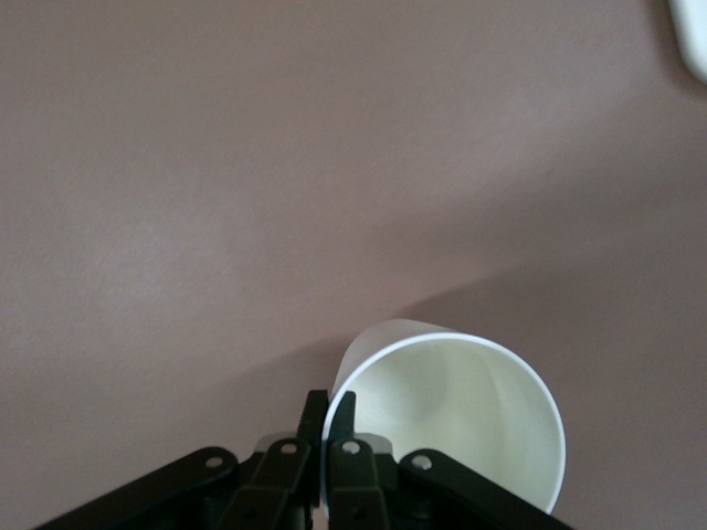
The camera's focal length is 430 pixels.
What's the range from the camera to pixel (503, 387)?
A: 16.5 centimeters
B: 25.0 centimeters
A
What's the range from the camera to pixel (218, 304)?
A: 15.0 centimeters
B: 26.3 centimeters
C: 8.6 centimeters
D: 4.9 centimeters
B
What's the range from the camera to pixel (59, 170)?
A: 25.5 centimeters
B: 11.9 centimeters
A
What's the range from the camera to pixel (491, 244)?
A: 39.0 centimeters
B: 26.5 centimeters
B
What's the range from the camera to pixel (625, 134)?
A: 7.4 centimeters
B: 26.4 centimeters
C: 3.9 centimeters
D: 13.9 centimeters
B
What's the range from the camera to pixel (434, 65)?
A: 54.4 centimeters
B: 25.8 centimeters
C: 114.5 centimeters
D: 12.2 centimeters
B
